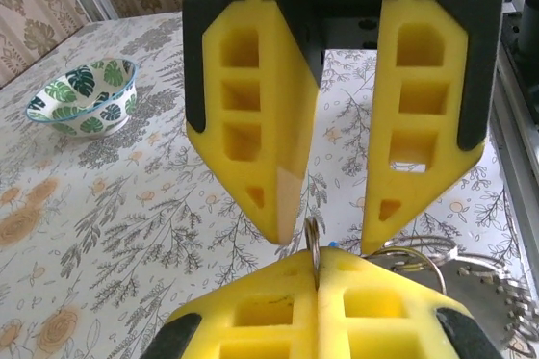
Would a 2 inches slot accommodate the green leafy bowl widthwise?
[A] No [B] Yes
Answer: [A]
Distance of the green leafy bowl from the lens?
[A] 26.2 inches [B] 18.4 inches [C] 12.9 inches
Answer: [B]
